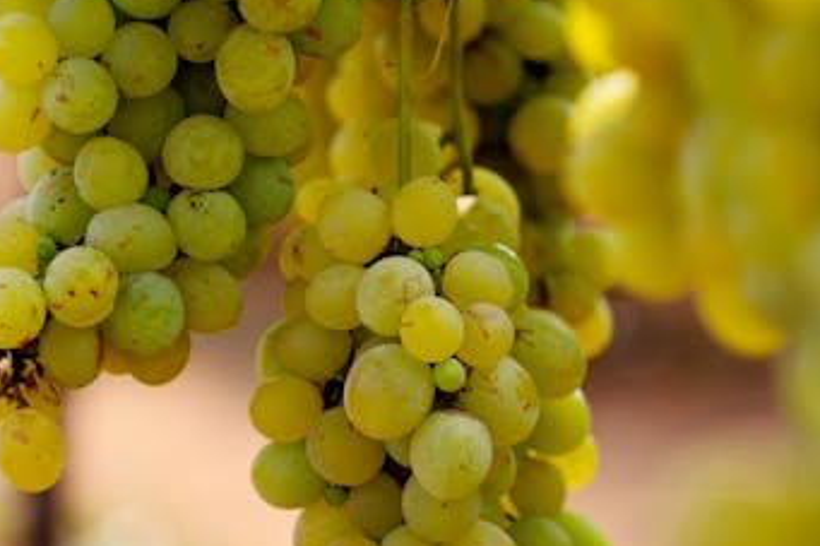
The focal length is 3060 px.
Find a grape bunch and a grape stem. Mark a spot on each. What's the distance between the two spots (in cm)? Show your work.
Grape bunch: pixel (424, 501), depth ≈ 65.1 cm
Grape stem: pixel (458, 97), depth ≈ 70.6 cm
Offset across the image ≈ 8.7 cm
Depth offset = 70.6 - 65.1 = 5.5 cm
Straight-line distance = √(offset across the image² + depth offset²) = √(8.7² + 5.5²) = 10.3 cm
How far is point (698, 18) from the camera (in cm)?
45.9
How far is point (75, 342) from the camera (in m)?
0.634
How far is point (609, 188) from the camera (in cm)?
49.4
